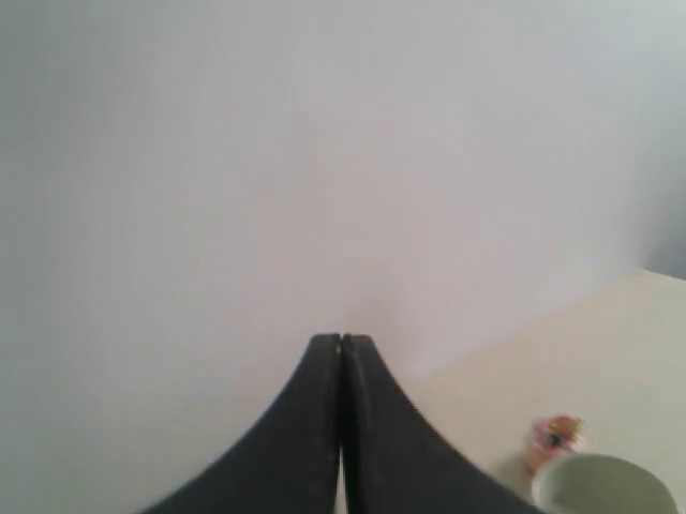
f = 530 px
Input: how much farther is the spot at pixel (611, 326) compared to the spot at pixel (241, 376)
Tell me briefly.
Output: Depth difference is 227 mm.
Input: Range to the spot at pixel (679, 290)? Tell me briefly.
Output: Looks like 948 mm.
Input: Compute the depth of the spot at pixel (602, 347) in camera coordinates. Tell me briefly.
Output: Around 820 mm.
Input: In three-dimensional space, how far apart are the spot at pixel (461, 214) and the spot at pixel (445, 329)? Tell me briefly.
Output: Around 182 mm.
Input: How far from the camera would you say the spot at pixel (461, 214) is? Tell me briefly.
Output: Maybe 761 mm.
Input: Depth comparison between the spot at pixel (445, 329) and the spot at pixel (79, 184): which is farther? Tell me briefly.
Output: The spot at pixel (445, 329), it's more distant.
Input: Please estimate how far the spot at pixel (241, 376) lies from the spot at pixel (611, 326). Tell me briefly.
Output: About 610 mm apart.
